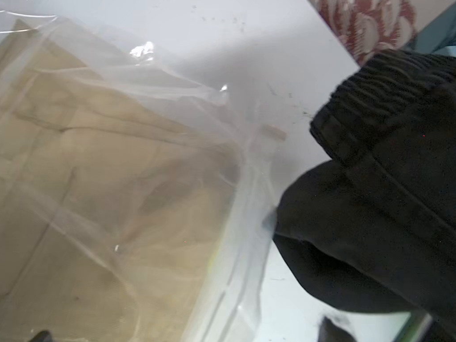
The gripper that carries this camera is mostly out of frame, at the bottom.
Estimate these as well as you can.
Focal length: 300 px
Estimate the left/right move needed to align the gripper with the black trousers seen at column 455, row 211. [inches] Positive means right.

+4.1

depth of the black trousers seen at column 455, row 211
[inches]

4.6

Determine, in the wrist camera frame, whether the TCP must shift up or down to point straight at the black trousers seen at column 455, row 211.

up

